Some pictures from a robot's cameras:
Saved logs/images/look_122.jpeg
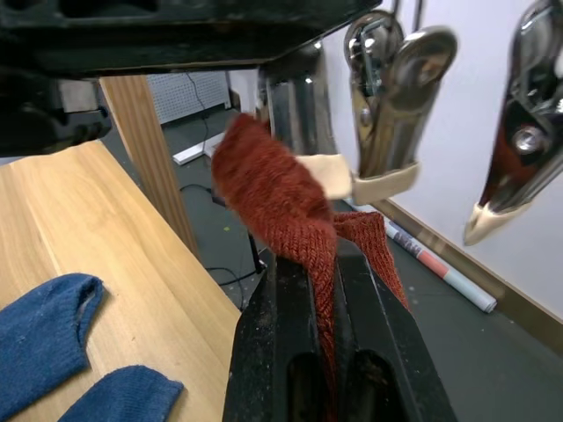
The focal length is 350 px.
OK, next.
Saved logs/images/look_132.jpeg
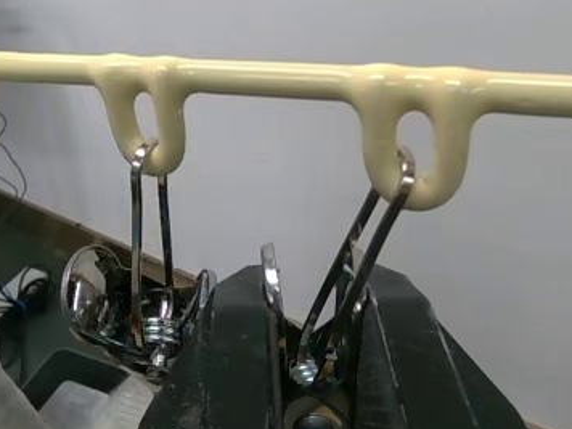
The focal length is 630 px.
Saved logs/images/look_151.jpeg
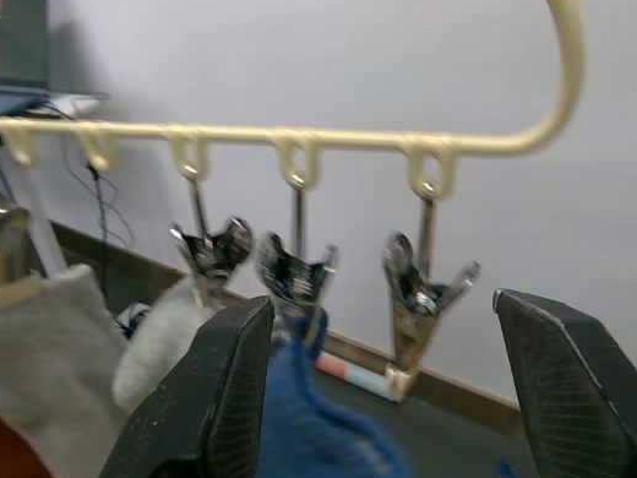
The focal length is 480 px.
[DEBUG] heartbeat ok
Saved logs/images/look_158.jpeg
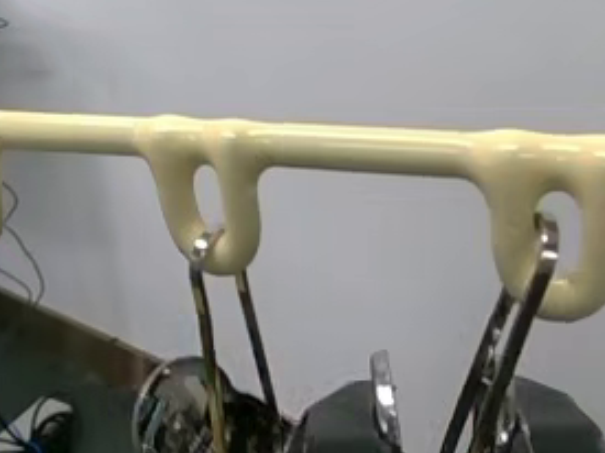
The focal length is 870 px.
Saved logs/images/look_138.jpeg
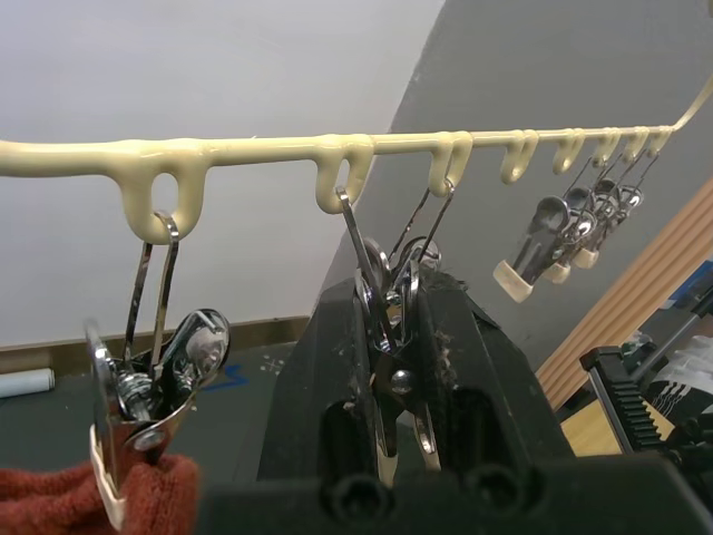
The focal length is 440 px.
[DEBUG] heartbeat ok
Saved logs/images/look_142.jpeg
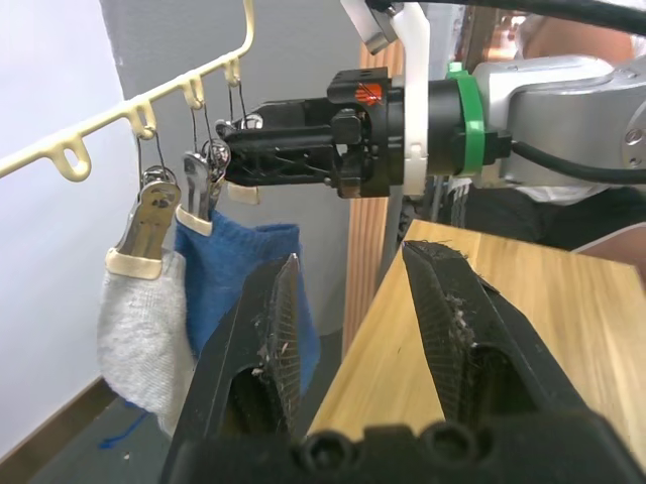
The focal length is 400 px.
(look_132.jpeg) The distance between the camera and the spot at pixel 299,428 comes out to 0.090 metres.
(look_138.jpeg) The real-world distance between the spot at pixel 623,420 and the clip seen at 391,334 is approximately 0.123 metres.
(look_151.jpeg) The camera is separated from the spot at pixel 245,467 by 0.078 metres.
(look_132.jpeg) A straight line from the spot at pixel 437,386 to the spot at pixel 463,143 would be 0.031 metres long.
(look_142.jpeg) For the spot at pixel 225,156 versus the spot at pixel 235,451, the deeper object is the spot at pixel 225,156.
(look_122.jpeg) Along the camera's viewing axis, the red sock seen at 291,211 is 0.077 metres out.
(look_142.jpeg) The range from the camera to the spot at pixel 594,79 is 0.172 metres.
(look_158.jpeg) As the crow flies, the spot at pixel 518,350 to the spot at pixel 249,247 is 0.035 metres.
